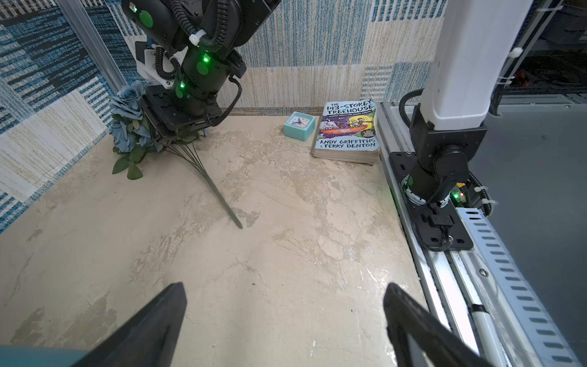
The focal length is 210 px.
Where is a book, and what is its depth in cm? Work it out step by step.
Location: (345, 140)
Endpoints: (319, 125), (375, 133)
Size in the image = sqrt((375 - 319)^2 + (133 - 125)^2) = 57 px
True size: about 12.6 cm
Distance = focal length * true size / size in the image = 210 * 12.6 / 57 = 46.4 cm
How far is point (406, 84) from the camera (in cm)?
54.7
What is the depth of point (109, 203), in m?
0.41
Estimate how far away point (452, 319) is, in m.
0.25
